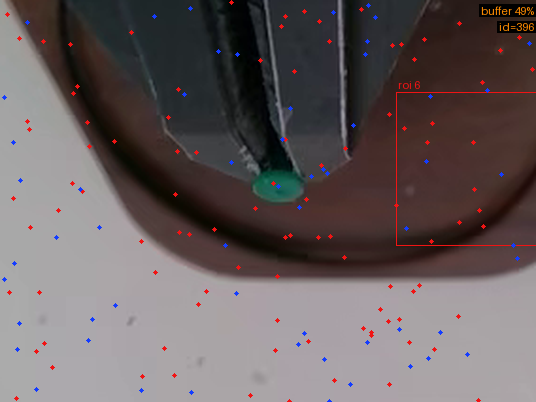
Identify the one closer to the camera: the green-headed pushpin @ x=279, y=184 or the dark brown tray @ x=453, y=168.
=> The green-headed pushpin
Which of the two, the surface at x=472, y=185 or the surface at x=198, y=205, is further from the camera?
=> The surface at x=198, y=205
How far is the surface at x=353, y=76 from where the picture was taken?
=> 7.4 cm
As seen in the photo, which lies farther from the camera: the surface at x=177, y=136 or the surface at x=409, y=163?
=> The surface at x=409, y=163
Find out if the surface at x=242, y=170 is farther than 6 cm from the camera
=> Yes
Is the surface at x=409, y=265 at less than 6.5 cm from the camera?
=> No
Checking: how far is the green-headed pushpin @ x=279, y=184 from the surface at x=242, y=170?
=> 0.8 cm
